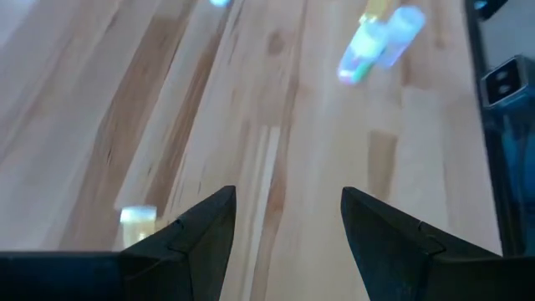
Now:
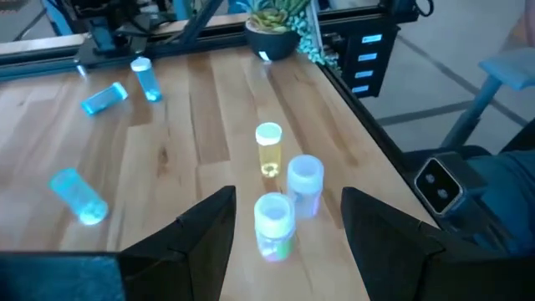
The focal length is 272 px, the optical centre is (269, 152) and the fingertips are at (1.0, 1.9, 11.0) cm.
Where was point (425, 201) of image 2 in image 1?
[483, 96]
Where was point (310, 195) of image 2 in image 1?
[397, 44]
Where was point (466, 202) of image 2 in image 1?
[519, 100]
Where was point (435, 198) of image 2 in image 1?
[494, 93]
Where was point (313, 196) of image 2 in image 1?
[399, 48]
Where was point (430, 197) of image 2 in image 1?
[490, 92]
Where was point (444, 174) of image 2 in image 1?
[516, 73]
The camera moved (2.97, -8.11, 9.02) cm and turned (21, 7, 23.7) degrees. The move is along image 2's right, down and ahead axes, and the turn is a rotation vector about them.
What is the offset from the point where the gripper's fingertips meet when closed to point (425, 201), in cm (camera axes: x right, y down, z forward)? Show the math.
Same point in image 1: (483, 96)
Lens distortion: small
Corrected for the turn = (483, 96) rotated by (-21, -7, -23.7) degrees = (409, 129)
Shift in y = 129 - 201 = -72 px
Pixels from centre = 129 - 152 = -23 px
Depth = (focal length × move down - pixels from centre × move ahead) / shift = (272 × (-8.11) - (-23) × 9.02) / (-72) = (-2205.92 - (-207.46)) / (-72) = -1998.46 / (-72) = 27.8 cm
Right of the camera ≈ 16.1 cm
Down from the camera ≈ 5.1 cm
From the fingertips = (right, down, depth) - fingertips = (16.1, 5.1, 27.8) - (1.0, 1.9, 11.0) = (15.1, 3.2, 16.8) cm
Between the fingers? no
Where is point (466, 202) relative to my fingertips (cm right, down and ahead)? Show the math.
Same point in image 1: (519, 100)
Lens distortion: small
Corrected for the turn = (519, 100) rotated by (-21, -7, -23.7) degrees = (436, 121)
Shift in y = 121 - 202 = -81 px
Pixels from centre = 121 - 152 = -31 px
Depth = (focal length × move down - pixels from centre × move ahead) / shift = (272 × (-8.11) - (-31) × 9.02) / (-81) = (-2205.92 - (-279.62)) / (-81) = -1926.3 / (-81) = 23.8 cm
Right of the camera ≈ 17.5 cm
Down from the camera ≈ 4.4 cm
From the fingertips = (right, down, depth) - fingertips = (17.5, 4.4, 23.8) - (1.0, 1.9, 11.0) = (16.5, 2.5, 12.8) cm
Between the fingers? no
